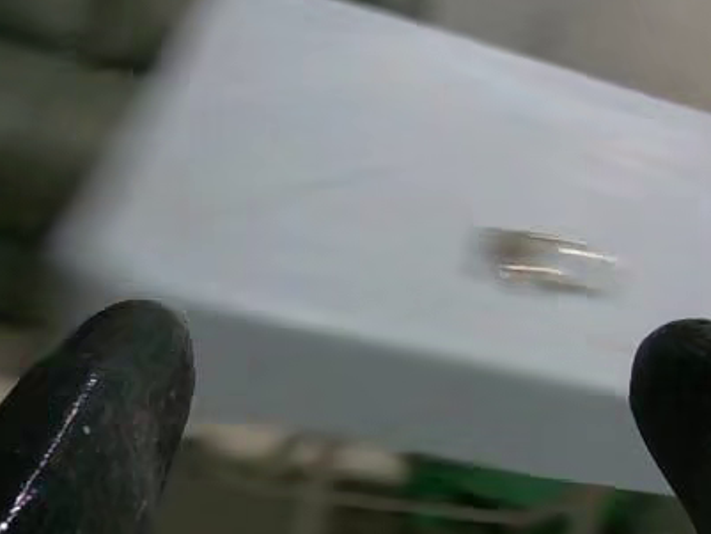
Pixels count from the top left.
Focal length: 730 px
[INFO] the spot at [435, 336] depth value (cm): 25.5
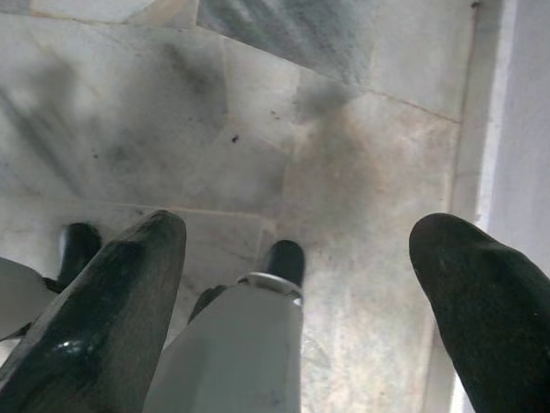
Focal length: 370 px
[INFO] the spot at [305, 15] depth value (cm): 65.5
